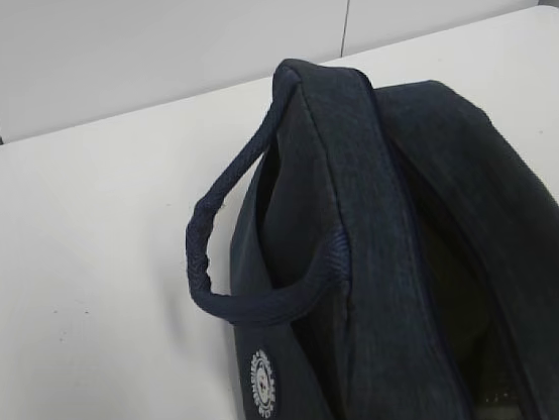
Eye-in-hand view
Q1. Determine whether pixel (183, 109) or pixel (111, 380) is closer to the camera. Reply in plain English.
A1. I'd say pixel (111, 380).

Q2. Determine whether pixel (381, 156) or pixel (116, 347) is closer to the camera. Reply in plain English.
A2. I'd say pixel (381, 156).

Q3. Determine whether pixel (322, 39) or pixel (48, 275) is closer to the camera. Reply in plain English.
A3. I'd say pixel (48, 275).

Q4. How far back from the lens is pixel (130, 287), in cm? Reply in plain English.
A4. Pixel (130, 287) sits about 41.2 centimeters away.

